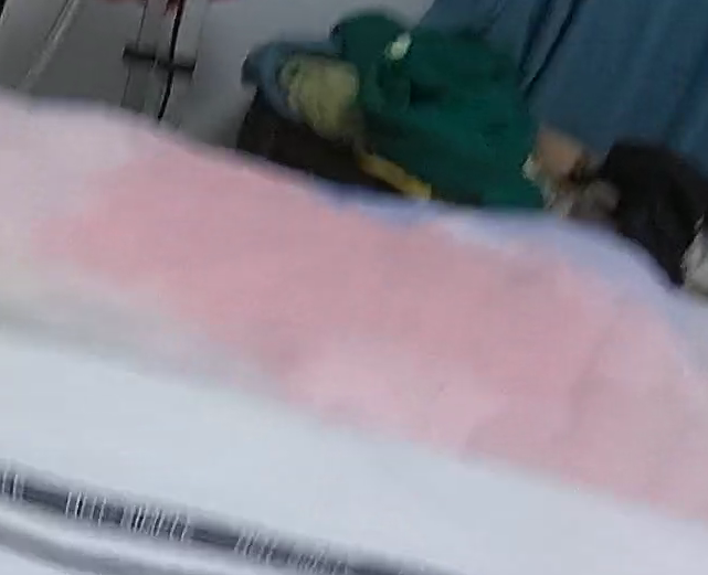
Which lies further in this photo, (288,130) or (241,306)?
(288,130)

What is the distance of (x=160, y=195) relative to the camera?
1.686 ft

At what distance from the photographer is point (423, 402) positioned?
1.481 ft

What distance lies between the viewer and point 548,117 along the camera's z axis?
1832 millimetres

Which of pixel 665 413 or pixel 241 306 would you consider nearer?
pixel 241 306

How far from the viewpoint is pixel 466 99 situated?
56.79 inches

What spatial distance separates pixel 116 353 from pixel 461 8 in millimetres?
1519

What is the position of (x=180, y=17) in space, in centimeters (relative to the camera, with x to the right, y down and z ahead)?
(-22.7, -39.3, 112.4)

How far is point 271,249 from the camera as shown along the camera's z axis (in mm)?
519

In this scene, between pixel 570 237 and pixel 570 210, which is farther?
pixel 570 210

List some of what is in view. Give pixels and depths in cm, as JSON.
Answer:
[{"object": "pastel sheet", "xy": [284, 281], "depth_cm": 49.5}]

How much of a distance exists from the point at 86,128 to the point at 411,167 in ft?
2.812

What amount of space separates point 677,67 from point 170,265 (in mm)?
1708

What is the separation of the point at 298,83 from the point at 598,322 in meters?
1.025

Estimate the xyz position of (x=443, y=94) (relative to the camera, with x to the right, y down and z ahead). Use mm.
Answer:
(163, -340, 1423)

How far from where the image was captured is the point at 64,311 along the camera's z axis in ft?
1.271

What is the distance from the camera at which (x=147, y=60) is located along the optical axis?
1300 mm

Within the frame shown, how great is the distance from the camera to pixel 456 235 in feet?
2.104
